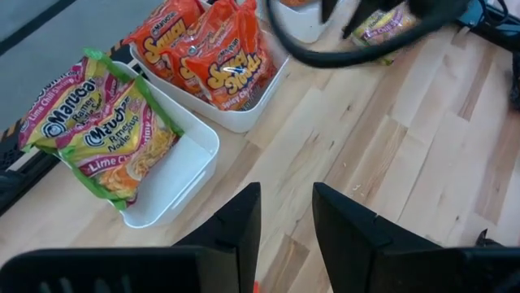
Projected onto the approach axis, the distance from the fingertips to the orange Maruchan packet at 233,69 comes to 256mm.
Seen from the wrist camera, the orange Maruchan packet at 233,69 is offset from the fingertips by 48mm to the left.
